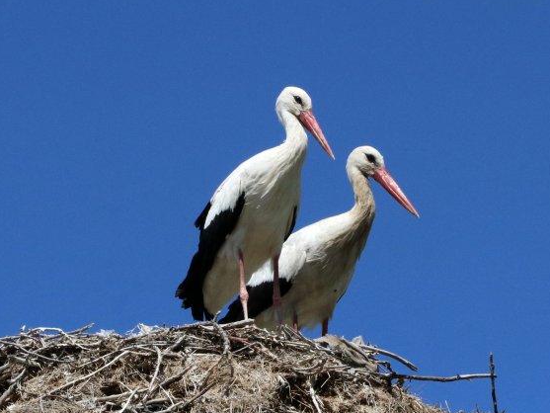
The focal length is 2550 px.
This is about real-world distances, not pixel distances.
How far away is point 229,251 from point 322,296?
1.63 m

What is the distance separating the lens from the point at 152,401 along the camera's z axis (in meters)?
11.2

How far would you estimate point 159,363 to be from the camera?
11.8 m

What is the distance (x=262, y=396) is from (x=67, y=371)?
1.07 m

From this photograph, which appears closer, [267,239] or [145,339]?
[145,339]

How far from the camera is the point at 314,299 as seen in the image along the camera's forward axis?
697 inches

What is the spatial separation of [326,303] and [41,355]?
5.69m

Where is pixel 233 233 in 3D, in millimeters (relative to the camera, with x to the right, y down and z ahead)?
(-262, 172, 16154)

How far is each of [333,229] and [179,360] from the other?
5728mm

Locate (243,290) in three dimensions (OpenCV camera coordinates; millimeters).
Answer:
(-197, 525, 15888)

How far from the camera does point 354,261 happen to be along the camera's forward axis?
58.8 feet

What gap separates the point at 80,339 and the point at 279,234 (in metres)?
4.01

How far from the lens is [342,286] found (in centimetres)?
1786

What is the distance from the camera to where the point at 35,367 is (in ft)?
40.0

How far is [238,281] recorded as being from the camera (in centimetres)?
1670

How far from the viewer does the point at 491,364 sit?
11429mm

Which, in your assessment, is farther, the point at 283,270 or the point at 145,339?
the point at 283,270

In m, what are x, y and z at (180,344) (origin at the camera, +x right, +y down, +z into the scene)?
(-0.46, 0.66, 12.31)

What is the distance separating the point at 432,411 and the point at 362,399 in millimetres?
707

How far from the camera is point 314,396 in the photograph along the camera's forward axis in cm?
1208

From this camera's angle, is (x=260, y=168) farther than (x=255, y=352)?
Yes
